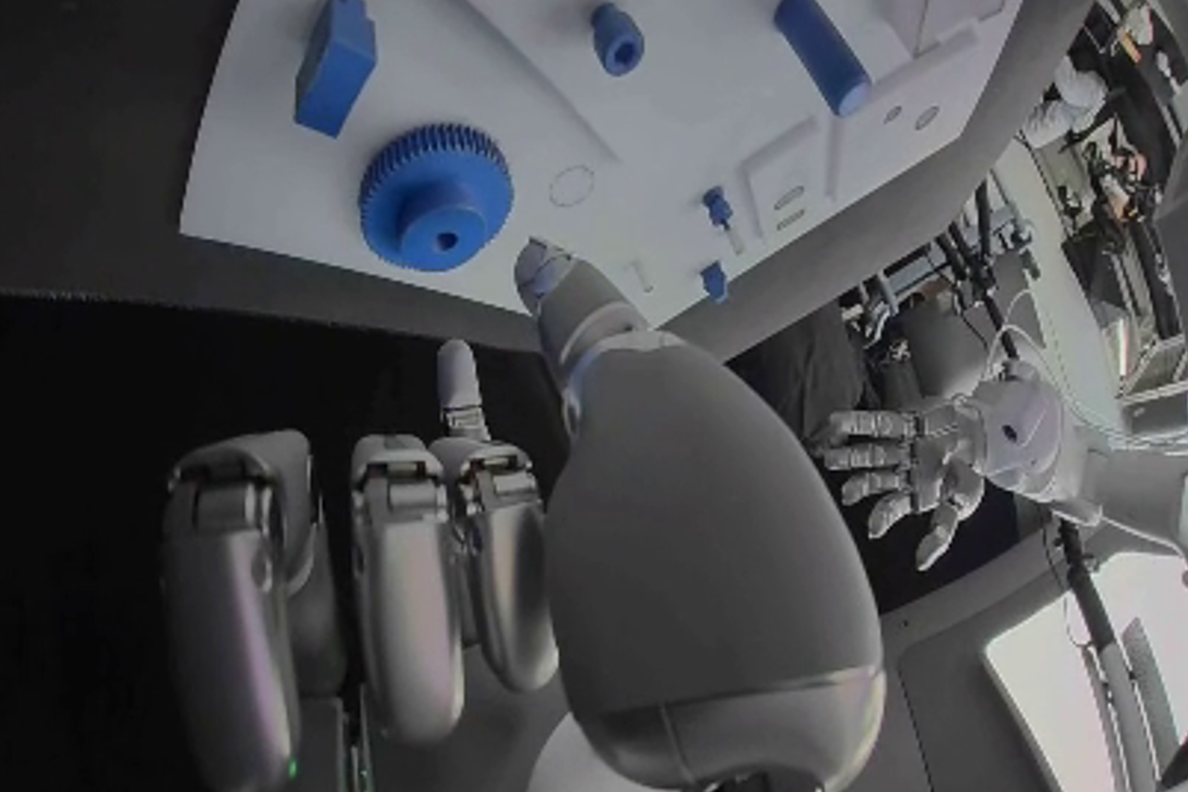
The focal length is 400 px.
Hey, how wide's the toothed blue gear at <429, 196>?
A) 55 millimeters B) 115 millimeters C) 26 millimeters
A)
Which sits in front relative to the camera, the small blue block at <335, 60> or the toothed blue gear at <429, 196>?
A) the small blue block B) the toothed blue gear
A)
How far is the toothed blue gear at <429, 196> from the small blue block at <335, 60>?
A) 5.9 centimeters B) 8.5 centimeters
A)
